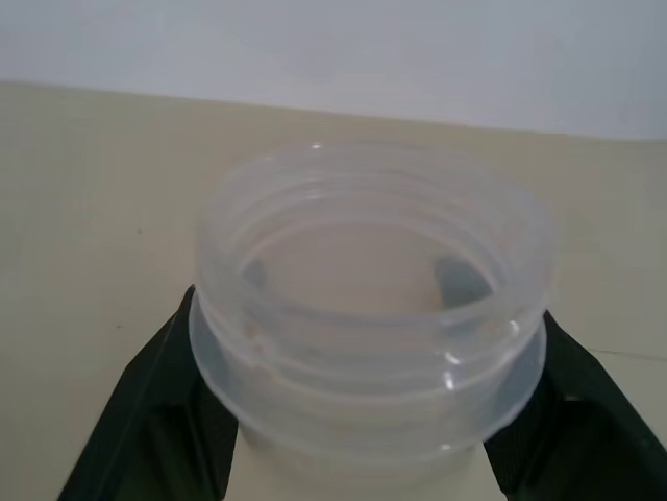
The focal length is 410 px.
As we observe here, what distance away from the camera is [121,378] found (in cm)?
6.8

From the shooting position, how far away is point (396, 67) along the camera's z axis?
449 mm

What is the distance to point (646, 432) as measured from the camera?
70mm

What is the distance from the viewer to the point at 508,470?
0.242ft
